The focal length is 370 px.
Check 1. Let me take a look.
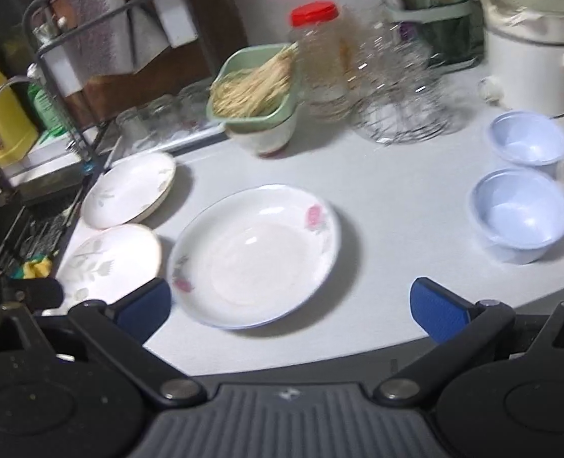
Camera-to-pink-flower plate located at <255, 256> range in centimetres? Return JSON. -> {"estimate_cm": 44}
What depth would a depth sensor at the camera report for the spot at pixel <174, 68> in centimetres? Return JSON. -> {"estimate_cm": 63}
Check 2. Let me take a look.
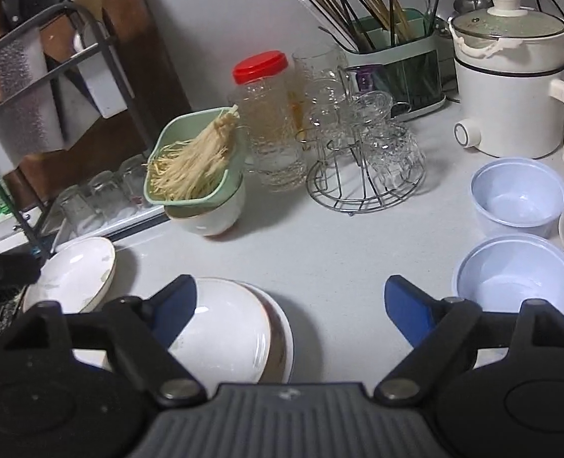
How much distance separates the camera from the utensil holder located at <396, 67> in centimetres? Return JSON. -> {"estimate_cm": 54}
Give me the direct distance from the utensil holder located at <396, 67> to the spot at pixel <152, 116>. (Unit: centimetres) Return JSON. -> {"estimate_cm": 40}
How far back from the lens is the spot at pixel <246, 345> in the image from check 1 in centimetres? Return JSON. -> {"estimate_cm": 37}
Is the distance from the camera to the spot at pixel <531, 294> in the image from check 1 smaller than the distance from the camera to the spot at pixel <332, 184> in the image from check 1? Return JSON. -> {"estimate": true}
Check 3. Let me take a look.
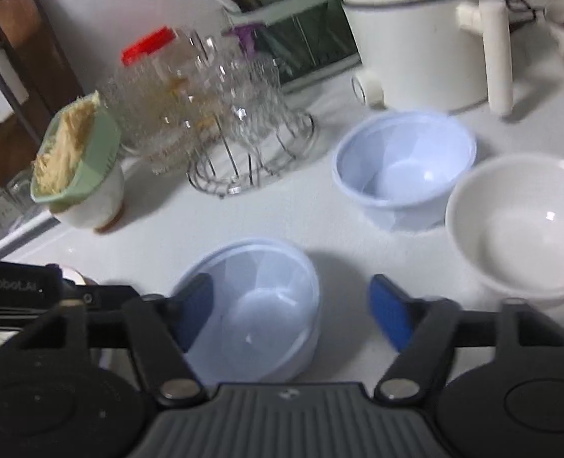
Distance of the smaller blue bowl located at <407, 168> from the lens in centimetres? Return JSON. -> {"estimate_cm": 34}
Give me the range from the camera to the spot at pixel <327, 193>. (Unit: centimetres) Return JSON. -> {"estimate_cm": 35}
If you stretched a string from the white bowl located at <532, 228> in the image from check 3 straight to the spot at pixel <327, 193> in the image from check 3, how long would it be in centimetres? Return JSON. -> {"estimate_cm": 19}
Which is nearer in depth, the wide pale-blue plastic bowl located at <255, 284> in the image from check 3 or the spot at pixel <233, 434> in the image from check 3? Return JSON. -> {"estimate": "spot at pixel <233, 434> in the image from check 3"}
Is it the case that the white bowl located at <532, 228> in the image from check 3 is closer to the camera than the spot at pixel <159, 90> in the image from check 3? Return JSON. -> {"estimate": true}
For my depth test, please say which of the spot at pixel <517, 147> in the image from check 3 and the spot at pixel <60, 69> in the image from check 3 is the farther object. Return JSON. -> {"estimate": "spot at pixel <60, 69> in the image from check 3"}
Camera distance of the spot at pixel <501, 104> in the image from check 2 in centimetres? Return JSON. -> {"estimate_cm": 40}
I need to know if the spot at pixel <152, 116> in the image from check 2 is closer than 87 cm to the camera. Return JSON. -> {"estimate": true}
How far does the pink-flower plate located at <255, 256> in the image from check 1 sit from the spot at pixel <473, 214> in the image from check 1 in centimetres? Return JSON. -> {"estimate_cm": 25}
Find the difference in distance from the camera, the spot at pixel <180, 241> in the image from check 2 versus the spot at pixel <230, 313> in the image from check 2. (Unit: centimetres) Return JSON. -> {"estimate_cm": 16}
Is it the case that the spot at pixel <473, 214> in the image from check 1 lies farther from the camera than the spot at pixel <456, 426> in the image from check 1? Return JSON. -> {"estimate": true}
